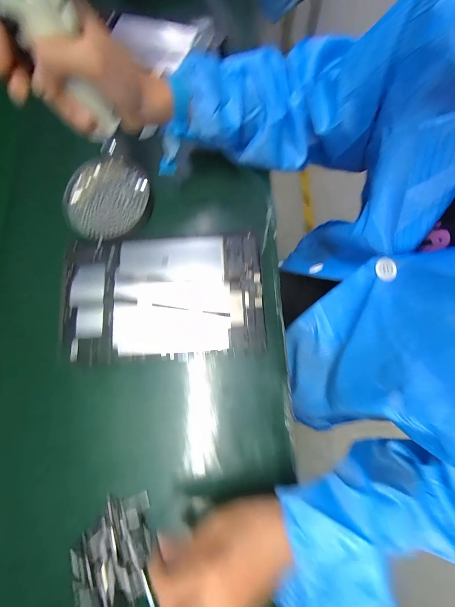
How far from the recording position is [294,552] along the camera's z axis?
0.233 m

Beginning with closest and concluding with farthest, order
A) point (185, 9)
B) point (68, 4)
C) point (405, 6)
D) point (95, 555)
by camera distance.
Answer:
1. point (68, 4)
2. point (405, 6)
3. point (95, 555)
4. point (185, 9)

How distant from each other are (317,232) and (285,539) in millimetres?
456

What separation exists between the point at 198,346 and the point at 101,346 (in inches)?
4.52

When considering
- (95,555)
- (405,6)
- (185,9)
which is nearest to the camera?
(405,6)

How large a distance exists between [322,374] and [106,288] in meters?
0.303

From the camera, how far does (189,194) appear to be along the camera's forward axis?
1.318ft

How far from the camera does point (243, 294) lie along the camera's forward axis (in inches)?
12.25

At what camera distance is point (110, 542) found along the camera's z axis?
28.4 cm

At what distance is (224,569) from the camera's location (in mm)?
221

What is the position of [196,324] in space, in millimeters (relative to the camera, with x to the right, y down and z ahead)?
(-38, 24, 307)

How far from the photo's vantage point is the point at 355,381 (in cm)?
26.5

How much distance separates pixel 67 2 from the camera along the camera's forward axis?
175mm

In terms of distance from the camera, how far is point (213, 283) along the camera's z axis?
315mm

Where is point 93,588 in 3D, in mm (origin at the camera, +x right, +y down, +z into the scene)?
(-140, 296, 270)

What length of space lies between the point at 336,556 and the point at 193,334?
0.795 feet

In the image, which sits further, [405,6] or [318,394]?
[318,394]

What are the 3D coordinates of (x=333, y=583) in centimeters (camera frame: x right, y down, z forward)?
(9.1, 24.2, 22.4)

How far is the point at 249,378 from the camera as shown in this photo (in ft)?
1.049

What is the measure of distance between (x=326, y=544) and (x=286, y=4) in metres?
1.240

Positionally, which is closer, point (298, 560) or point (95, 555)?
point (298, 560)

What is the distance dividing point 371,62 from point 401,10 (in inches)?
1.44
